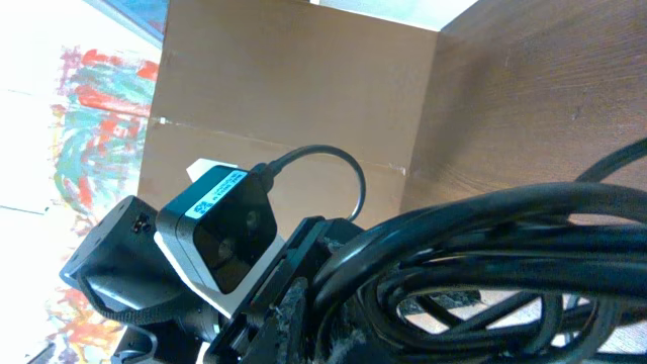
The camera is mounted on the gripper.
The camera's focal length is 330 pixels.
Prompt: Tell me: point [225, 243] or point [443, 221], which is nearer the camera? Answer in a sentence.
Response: In the comparison between point [225, 243] and point [443, 221], the closer to the camera is point [443, 221].

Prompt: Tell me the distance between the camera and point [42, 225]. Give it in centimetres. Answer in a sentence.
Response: Along the camera's viewing axis, point [42, 225] is 234.7 cm out.

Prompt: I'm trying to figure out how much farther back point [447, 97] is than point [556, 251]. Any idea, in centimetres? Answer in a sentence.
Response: The camera's distance to point [447, 97] is greater than its distance to point [556, 251] by 73.2 cm.

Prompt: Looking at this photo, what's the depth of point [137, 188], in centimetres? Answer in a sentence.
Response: From the viewpoint of this photo, point [137, 188] is 93.0 cm away.

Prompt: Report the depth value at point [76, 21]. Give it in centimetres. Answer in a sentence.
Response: The camera is separated from point [76, 21] by 224.1 cm.

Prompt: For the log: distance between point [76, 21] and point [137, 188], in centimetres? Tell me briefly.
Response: Straight-line distance, point [76, 21] to point [137, 188]: 207.8 cm.

